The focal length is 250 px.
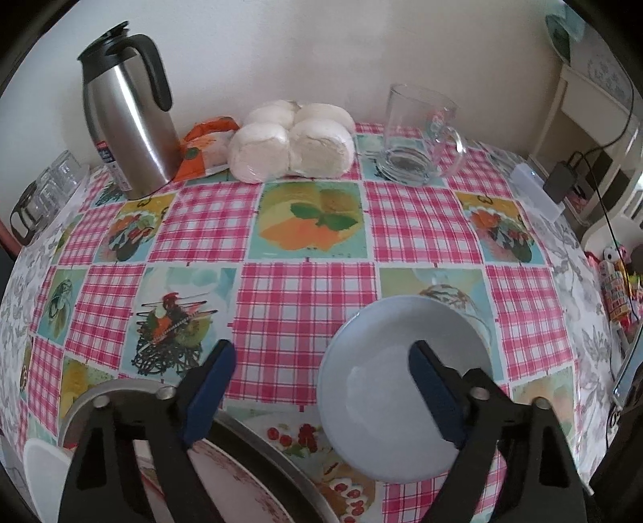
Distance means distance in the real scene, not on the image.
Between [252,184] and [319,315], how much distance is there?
187 mm

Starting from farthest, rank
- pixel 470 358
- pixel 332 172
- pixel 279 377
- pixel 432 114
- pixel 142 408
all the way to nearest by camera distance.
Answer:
pixel 332 172
pixel 432 114
pixel 279 377
pixel 470 358
pixel 142 408

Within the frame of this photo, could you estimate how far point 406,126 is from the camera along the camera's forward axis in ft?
0.76

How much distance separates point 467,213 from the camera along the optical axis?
0.26 m

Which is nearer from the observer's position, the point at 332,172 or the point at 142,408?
the point at 142,408

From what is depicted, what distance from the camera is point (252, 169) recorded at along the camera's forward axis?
0.857 feet

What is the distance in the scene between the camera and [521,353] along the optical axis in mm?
172

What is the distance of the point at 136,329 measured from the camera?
0.19 meters

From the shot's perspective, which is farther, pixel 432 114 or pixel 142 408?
pixel 432 114

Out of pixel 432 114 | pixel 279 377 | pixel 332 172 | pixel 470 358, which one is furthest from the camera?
pixel 332 172

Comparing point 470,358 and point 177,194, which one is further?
point 177,194

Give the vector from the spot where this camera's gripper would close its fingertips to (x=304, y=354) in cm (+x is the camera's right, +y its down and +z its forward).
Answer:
(-1.3, 2.5, 5.4)

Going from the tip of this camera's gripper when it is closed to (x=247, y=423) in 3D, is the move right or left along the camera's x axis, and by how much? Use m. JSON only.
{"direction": "left", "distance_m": 0.054}

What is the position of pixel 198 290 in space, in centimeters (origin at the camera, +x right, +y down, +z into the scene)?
(-11.5, 1.3, 21.2)

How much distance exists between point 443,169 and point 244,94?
367mm

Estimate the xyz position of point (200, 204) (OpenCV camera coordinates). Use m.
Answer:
(-0.146, -0.087, 0.266)

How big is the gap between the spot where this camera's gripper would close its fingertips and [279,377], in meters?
0.07

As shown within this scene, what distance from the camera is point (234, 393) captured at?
0.17 m

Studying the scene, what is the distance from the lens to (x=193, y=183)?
0.29 metres

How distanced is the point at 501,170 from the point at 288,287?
1.335 ft

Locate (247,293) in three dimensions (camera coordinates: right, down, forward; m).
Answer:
(-0.064, 0.014, 0.210)

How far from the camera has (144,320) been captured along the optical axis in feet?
0.64

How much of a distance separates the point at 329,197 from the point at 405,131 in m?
0.12

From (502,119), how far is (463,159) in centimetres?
35.2

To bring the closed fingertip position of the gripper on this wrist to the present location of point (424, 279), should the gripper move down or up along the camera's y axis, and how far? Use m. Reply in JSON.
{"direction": "up", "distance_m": 0.032}

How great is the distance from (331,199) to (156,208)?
0.24 metres

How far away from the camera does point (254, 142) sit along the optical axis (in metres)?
0.23
